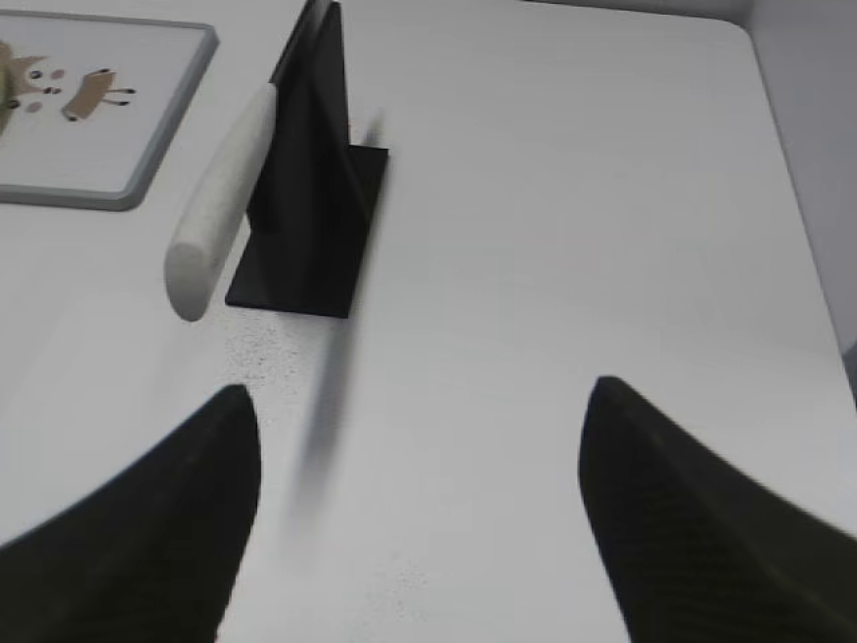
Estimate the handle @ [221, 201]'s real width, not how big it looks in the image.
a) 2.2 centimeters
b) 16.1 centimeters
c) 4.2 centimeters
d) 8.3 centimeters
a
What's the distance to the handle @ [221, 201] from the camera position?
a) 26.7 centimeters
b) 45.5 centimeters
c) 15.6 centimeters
a
